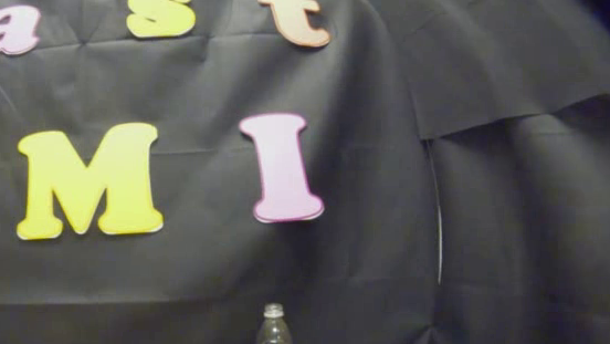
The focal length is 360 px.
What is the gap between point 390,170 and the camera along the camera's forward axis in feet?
3.25

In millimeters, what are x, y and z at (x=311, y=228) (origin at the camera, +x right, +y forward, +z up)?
(16, 864, -153)

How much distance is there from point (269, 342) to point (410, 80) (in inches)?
38.60

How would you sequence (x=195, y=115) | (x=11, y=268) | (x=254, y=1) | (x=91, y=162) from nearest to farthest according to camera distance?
(x=11, y=268)
(x=91, y=162)
(x=195, y=115)
(x=254, y=1)

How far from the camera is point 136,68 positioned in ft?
2.83

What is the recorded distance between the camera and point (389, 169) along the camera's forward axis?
3.249 feet

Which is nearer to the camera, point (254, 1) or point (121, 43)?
point (121, 43)

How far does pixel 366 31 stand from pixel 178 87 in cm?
71.5

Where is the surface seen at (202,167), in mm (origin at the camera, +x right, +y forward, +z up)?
(-240, 816, 13)

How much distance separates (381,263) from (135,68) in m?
0.88

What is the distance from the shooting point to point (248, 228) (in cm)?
79.9

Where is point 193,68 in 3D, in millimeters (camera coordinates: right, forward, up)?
(-276, 926, 338)

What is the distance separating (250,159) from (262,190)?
9.1cm

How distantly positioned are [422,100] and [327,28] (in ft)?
1.30

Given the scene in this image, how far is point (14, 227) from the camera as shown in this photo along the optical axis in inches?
23.24

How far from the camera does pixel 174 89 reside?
34.72 inches

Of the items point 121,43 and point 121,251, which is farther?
point 121,43

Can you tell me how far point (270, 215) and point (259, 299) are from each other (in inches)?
8.79

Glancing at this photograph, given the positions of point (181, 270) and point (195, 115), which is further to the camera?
point (195, 115)

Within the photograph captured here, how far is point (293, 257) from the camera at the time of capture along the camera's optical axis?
2.716ft

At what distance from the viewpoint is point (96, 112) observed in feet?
2.57

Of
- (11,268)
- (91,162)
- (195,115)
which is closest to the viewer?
(11,268)

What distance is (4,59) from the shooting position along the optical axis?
702mm
